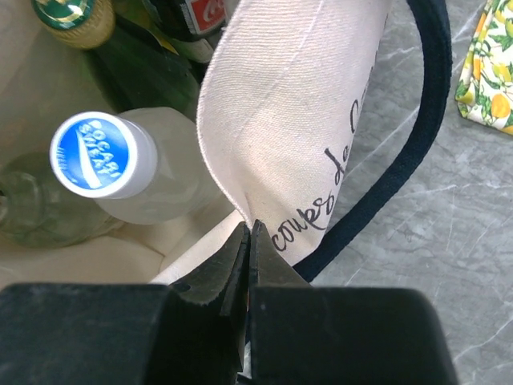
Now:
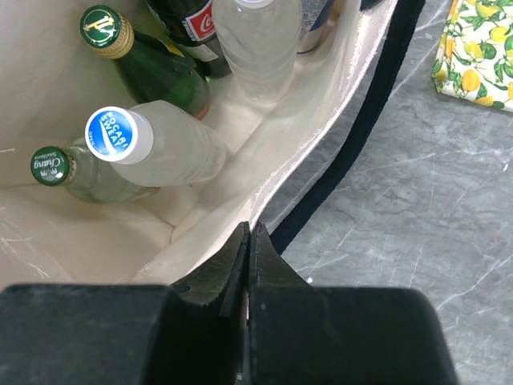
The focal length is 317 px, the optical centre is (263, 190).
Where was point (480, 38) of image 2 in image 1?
[509, 59]
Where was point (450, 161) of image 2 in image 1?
[471, 195]
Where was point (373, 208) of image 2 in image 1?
[385, 244]
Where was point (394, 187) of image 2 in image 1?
[409, 221]
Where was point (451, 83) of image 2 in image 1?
[480, 107]
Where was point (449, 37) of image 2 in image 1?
[476, 56]
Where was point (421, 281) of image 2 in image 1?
hidden
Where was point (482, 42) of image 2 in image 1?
[510, 64]
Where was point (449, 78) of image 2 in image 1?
[477, 102]
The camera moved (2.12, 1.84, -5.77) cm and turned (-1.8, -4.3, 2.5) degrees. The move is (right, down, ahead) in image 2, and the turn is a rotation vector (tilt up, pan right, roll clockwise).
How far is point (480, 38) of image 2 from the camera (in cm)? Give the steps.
In image 1: (509, 59)
Lens distortion: small
Without the rotation = (509, 59) rotated by (1.8, 4.3, -2.5) degrees = (547, 26)
Shift in x = 547 − 480 = 67 px
Pixels from centre = 547 − 263 = 284 px
Depth = (focal length × move right − pixels from centre × move ahead) ÷ shift = (317 × 2.12 − 284 × (-5.77)) ÷ 67 = (672.04 − (-1638.68)) ÷ 67 = 2310.72 ÷ 67 = 34.5 cm
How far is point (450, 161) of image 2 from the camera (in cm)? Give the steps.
In image 1: (471, 195)
Lens distortion: small
Without the rotation = (471, 195) rotated by (1.8, 4.3, -2.5) degrees = (507, 175)
Shift in x = 507 − 450 = 57 px
Pixels from centre = 507 − 263 = 244 px
Depth = (focal length × move right − pixels from centre × move ahead) ÷ shift = (317 × 2.12 − 244 × (-5.77)) ÷ 57 = (672.04 − (-1407.88)) ÷ 57 = 2079.92 ÷ 57 = 36.5 cm
